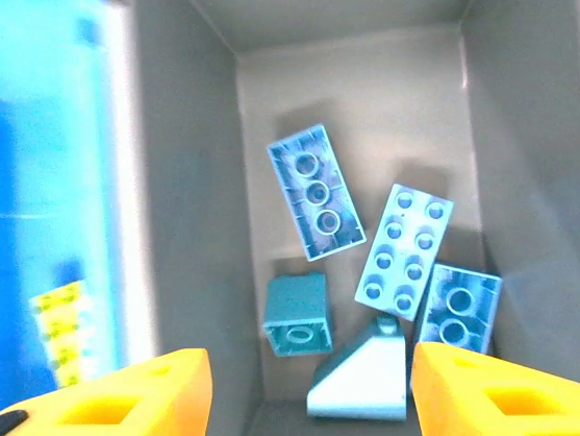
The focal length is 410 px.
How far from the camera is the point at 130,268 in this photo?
0.130 m

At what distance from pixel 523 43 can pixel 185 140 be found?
0.135m

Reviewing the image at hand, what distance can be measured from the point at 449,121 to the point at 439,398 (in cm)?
17.7

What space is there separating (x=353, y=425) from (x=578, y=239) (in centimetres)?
13.4

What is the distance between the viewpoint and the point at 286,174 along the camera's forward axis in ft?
0.721

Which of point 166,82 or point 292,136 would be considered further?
point 292,136

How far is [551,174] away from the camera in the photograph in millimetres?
131

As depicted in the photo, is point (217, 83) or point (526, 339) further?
point (217, 83)

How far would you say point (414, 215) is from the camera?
20.4 cm

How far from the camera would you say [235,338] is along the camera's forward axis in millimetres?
203

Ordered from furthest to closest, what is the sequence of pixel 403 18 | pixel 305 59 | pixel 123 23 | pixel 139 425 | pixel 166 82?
pixel 305 59 → pixel 403 18 → pixel 166 82 → pixel 123 23 → pixel 139 425

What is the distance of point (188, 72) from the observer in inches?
7.04

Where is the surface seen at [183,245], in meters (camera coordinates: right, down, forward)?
(-0.041, 0.011, 0.160)

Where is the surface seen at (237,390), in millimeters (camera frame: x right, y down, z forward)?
(-25, 83, 197)

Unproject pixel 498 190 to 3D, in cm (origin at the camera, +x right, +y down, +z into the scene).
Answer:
(9.6, -1.3, 18.3)

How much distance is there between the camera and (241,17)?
0.197 metres

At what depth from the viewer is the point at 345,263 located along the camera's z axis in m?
0.229

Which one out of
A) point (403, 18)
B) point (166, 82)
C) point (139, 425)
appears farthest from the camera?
point (403, 18)

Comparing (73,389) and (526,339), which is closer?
(73,389)

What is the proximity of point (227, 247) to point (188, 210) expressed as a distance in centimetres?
4.2

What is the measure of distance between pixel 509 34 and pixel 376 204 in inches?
4.08

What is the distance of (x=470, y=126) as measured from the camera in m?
0.214

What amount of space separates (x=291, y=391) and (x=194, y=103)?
0.537 feet
